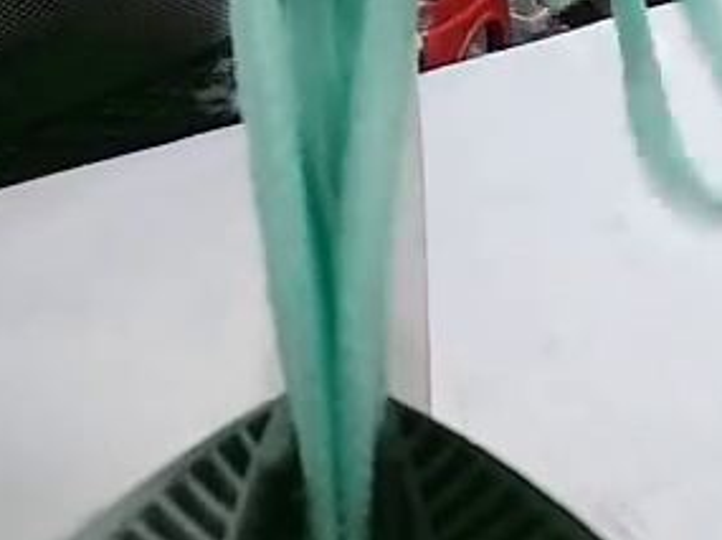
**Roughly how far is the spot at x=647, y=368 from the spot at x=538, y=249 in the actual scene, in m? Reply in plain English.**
From the spot at x=647, y=368 to the spot at x=538, y=249 it is 0.070 m.

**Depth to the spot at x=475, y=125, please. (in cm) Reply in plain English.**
Seen from the camera, the spot at x=475, y=125 lies at a depth of 48.4 cm.

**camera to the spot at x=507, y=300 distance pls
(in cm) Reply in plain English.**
Measured from the camera, the spot at x=507, y=300 is 39.9 cm away.

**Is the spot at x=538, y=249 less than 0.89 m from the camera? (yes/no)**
Yes

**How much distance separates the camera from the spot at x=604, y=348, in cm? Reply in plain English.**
The distance between the lens and the spot at x=604, y=348 is 37.5 cm.

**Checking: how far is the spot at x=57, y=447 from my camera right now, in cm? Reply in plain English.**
In camera coordinates, the spot at x=57, y=447 has a depth of 35.3 cm.

